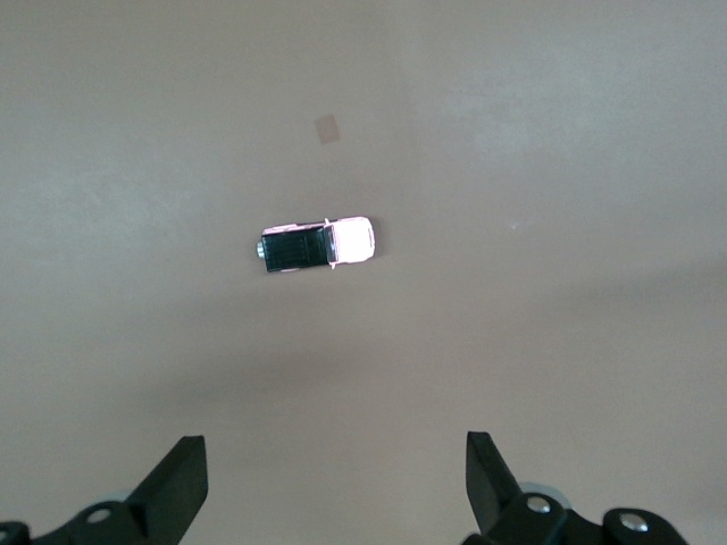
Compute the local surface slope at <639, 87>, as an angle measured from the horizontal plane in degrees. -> ~0 deg.
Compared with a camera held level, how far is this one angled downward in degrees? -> ~80 deg.
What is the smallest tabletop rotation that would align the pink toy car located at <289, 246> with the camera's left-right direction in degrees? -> ~6 deg.
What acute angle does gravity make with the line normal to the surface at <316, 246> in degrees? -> ~2 deg.
